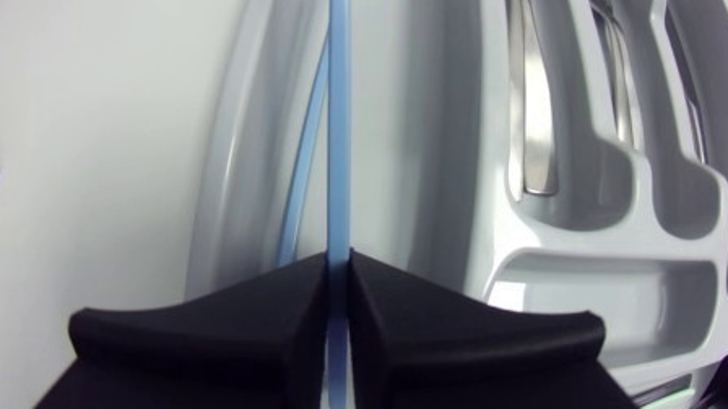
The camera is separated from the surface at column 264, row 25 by 11 centimetres.
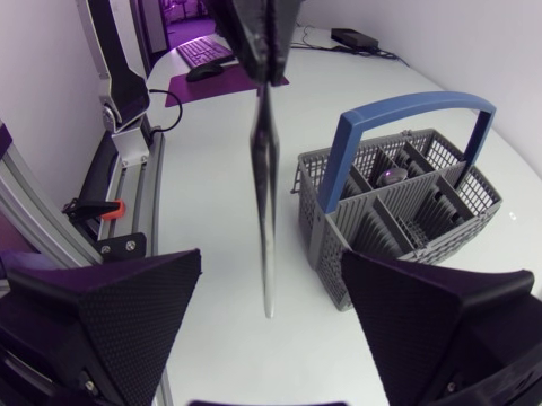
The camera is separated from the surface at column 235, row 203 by 39 centimetres.
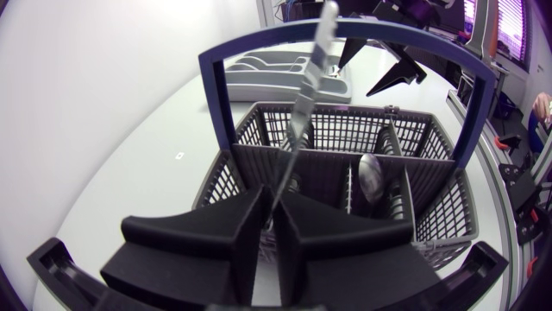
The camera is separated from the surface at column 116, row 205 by 29 centimetres.
